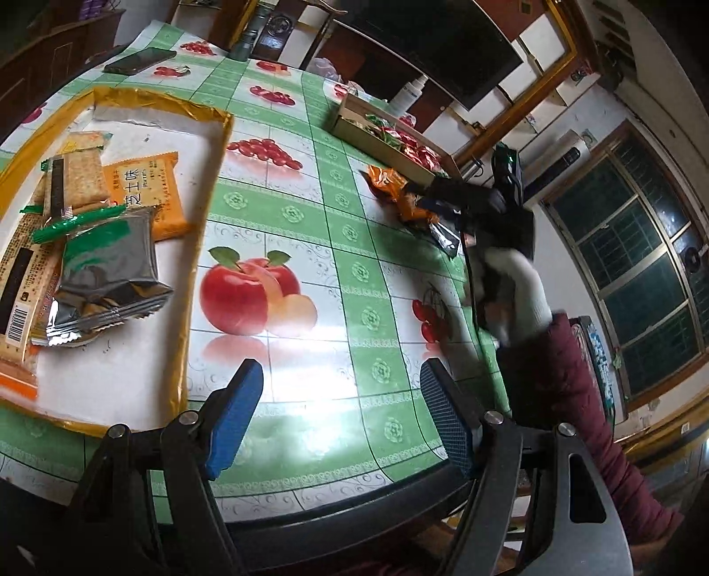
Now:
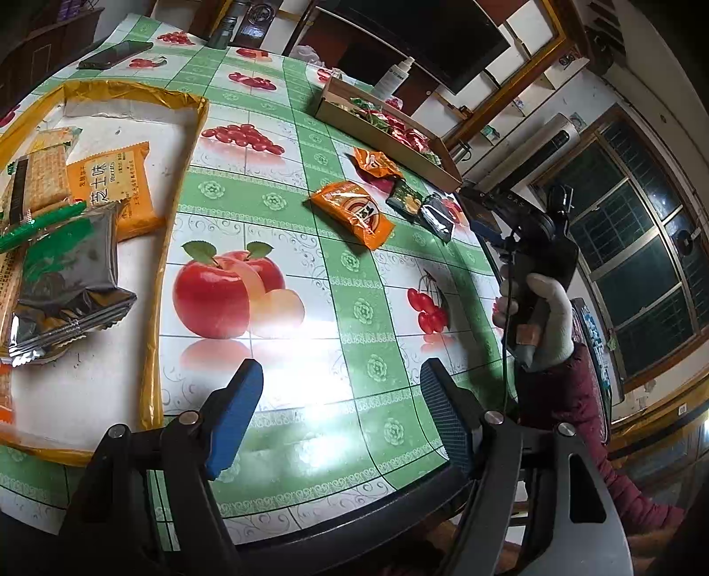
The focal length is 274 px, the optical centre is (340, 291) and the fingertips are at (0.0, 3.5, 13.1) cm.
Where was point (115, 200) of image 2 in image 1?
[150, 205]
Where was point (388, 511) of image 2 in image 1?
[386, 502]
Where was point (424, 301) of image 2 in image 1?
[428, 312]
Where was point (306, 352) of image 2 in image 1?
[317, 352]
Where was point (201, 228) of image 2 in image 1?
[226, 236]
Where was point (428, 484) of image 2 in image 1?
[425, 479]
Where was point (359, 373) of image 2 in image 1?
[364, 374]
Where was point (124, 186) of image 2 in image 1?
[156, 193]
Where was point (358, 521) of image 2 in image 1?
[357, 509]
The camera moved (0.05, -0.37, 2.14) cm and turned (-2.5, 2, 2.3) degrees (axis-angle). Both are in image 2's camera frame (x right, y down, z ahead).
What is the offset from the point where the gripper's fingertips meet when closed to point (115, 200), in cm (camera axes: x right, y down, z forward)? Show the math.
In image 1: (150, 205)
Lens distortion: too large to triangulate
Estimated depth ≈ 12.4 cm
Right of the camera ≈ -14.5 cm
Down from the camera ≈ -5.8 cm
Offset = (right, down, depth) - fingertips = (-14.5, -5.8, 12.4) - (0.0, 3.5, 13.1) = (-14.5, -9.3, -0.7) cm
Between the fingers? no
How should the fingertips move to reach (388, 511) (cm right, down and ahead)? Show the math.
In image 1: (386, 502)
Lens distortion: too large to triangulate
Estimated depth ≈ 13.6 cm
Right of the camera ≈ 3.2 cm
Down from the camera ≈ 14.7 cm
Offset = (right, down, depth) - fingertips = (3.2, 14.7, 13.6) - (0.0, 3.5, 13.1) = (3.2, 11.2, 0.5) cm
Between the fingers? no
